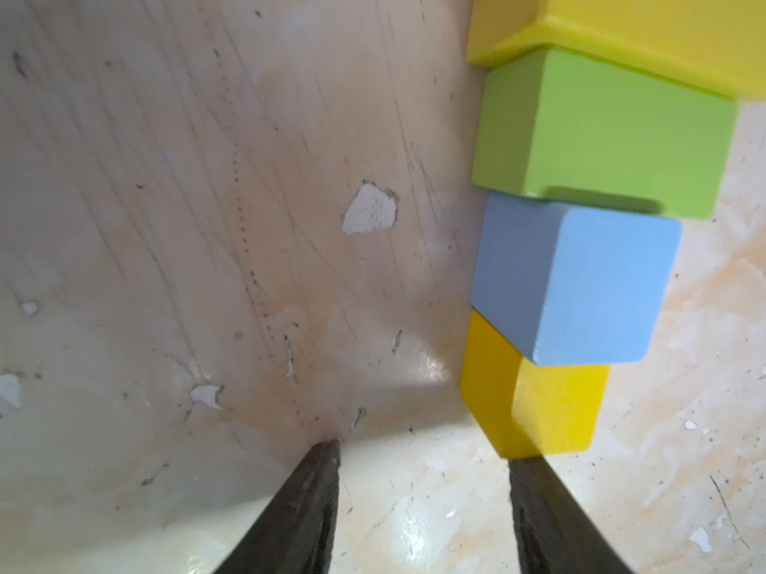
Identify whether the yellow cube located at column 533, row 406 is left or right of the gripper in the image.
Right.
